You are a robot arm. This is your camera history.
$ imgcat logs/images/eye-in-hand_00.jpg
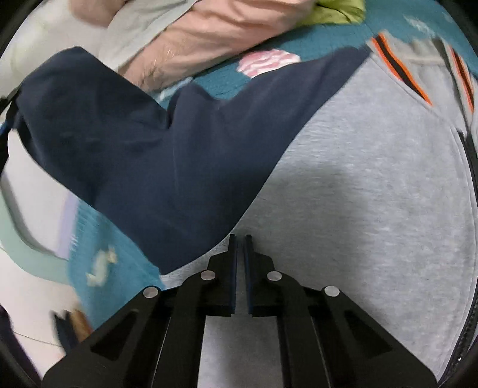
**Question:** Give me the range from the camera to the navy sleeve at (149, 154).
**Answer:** 172 millimeters

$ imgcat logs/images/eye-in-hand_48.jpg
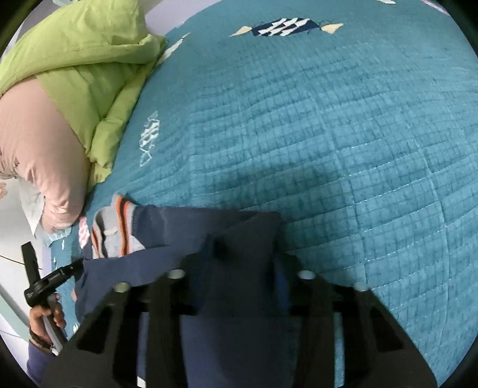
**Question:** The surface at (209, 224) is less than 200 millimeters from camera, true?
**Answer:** Yes

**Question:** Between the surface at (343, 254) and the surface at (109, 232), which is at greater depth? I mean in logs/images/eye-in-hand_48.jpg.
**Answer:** The surface at (109, 232)

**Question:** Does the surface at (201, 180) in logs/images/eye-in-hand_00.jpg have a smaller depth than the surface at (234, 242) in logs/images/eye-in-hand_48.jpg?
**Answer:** No

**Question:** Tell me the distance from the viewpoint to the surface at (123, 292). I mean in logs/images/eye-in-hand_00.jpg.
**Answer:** 186 millimeters

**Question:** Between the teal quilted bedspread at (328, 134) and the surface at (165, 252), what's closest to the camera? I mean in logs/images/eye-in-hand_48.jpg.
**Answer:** The teal quilted bedspread at (328, 134)

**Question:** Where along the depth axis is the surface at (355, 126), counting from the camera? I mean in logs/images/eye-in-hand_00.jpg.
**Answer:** 102 millimeters

